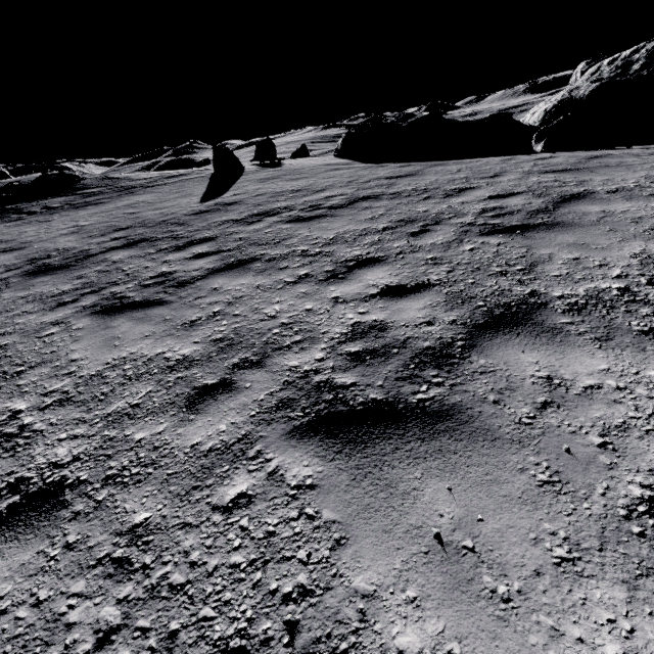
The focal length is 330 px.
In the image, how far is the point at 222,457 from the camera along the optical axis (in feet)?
7.31

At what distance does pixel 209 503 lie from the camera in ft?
6.43

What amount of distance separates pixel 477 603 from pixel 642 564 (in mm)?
725

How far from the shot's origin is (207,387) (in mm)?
2885

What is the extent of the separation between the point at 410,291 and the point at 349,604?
116 inches

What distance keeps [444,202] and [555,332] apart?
15.0ft

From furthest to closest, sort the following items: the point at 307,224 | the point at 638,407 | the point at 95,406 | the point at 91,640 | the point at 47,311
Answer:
the point at 307,224 > the point at 47,311 > the point at 95,406 > the point at 638,407 > the point at 91,640

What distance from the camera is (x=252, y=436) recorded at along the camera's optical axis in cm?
234

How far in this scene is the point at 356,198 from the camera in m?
8.09

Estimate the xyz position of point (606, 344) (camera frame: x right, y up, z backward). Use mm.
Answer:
(2167, -139, -2535)

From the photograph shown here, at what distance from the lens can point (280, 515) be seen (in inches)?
72.0

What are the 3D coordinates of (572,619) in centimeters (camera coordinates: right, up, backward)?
(97, -115, -129)

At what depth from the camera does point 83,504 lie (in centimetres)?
210

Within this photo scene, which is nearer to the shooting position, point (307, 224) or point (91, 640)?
point (91, 640)

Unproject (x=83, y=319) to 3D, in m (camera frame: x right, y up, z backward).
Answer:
(-3.44, 0.11, -4.61)

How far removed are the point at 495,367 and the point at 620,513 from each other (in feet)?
3.69

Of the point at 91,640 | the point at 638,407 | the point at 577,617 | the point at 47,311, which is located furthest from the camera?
the point at 47,311

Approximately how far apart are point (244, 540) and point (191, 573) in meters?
0.28

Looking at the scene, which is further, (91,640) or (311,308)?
(311,308)

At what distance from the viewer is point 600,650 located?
1209 millimetres

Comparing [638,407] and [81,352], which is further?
[81,352]

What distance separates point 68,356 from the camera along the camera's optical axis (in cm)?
378

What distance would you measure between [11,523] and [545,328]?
414 cm
